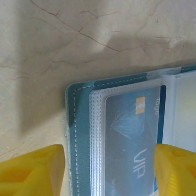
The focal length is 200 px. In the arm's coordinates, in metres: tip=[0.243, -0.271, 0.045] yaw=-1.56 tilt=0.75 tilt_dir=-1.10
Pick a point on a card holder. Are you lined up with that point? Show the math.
Card holder: pixel (81, 125)
Spot straight below the gripper: (86, 141)
Gap right in the picture: about -0.003 m
Gap up in the picture: about 0.009 m
Picture right, in the arm's axes = (cos(yaw), sin(yaw)) = (cos(-1.56), sin(-1.56)) = (0.011, -1.000)
Picture up, in the arm's axes = (-sin(yaw), cos(yaw)) = (1.000, 0.011)
Move = gap right * picture right + gap up * picture up = -0.003 * (0.011, -1.000) + 0.009 * (1.000, 0.011) = (0.009, 0.003) m
Target = tip + move = (0.243, -0.271) + (0.009, 0.003) = (0.252, -0.268) m
Length of the move = sqrt(0.009^2 + 0.003^2) = 0.009 m
Lined up (within 0.02 m)? 0.009 < 0.02, so yes
